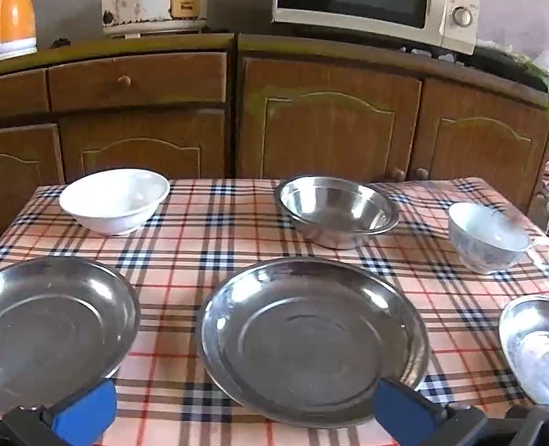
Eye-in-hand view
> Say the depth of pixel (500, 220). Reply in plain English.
Roughly 535 mm from the viewpoint.
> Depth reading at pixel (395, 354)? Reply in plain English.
It's 346 mm away.
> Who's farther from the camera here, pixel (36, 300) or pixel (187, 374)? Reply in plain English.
Pixel (36, 300) sits farther back.
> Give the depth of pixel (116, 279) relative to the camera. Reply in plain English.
It's roughly 384 mm from the lens.
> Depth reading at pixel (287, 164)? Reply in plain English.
Pixel (287, 164) sits about 835 mm away.
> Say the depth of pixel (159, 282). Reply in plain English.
Estimated at 424 mm.
